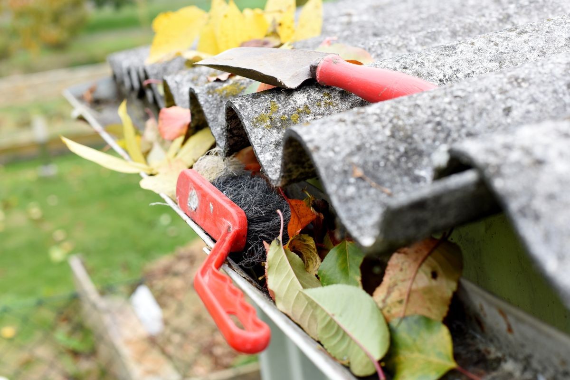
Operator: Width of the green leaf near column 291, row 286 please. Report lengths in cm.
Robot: Measured across, the green leaf near column 291, row 286 comes to 4.0 centimetres.
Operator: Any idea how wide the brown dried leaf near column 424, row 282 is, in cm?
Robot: The real width of the brown dried leaf near column 424, row 282 is roughly 6.3 centimetres.
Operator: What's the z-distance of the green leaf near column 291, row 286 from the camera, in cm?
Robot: The green leaf near column 291, row 286 has a depth from the camera of 73.7 centimetres.
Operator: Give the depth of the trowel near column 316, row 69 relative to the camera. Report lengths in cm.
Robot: The trowel near column 316, row 69 has a depth from the camera of 84.2 centimetres.
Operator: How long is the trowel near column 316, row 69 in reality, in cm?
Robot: The object referred to as the trowel near column 316, row 69 is roughly 23.6 centimetres long.
